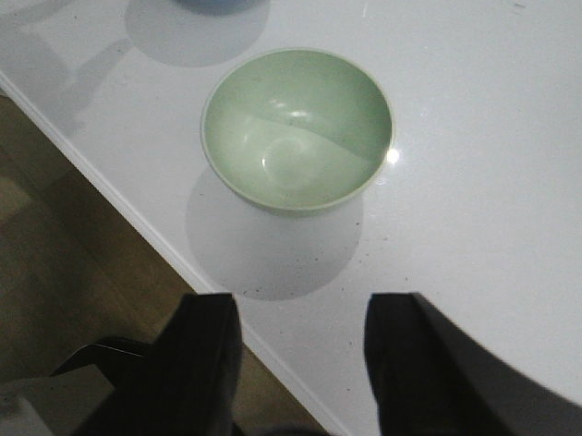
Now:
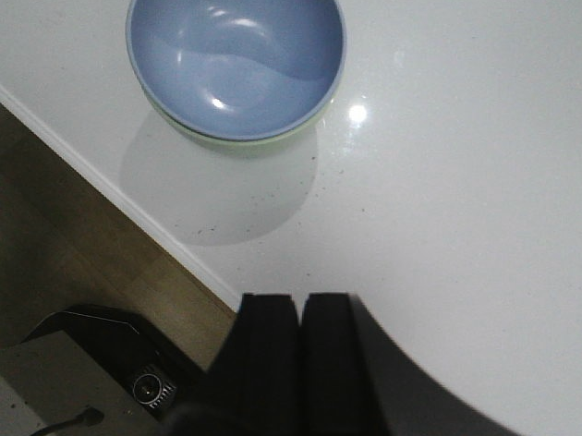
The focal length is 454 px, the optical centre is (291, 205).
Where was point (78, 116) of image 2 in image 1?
[138, 175]
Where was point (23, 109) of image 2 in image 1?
[88, 166]
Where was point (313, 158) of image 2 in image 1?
[357, 224]
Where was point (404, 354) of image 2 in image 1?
on the gripper
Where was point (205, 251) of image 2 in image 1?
[250, 312]
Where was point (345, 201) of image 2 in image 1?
[388, 269]
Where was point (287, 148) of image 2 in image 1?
[333, 213]
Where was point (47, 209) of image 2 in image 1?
[87, 240]
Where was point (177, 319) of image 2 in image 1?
hidden
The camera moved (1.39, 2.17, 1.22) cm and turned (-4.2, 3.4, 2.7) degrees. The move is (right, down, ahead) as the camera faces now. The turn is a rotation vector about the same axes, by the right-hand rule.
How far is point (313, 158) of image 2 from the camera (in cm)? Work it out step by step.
Same point in image 1: (357, 224)
Lens distortion: small
Without the rotation = (357, 224) rotated by (4.2, -3.4, -2.7) degrees = (330, 188)
Parallax in y = 188 - 158 = 30 px
Pixels from centre = 188 - 205 = -17 px
Depth = (focal length * move down - pixels from centre * move ahead) / parallax = (454 * 2.17 - (-17) * 1.22) / 30 = (985.18 - (-20.74)) / 30 = 1005.92 / 30 = 33.5 cm
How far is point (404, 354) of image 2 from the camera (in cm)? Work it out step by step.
Same point in image 1: it moves with the camera, so can't triangulate
Estimated depth: about 8.8 cm
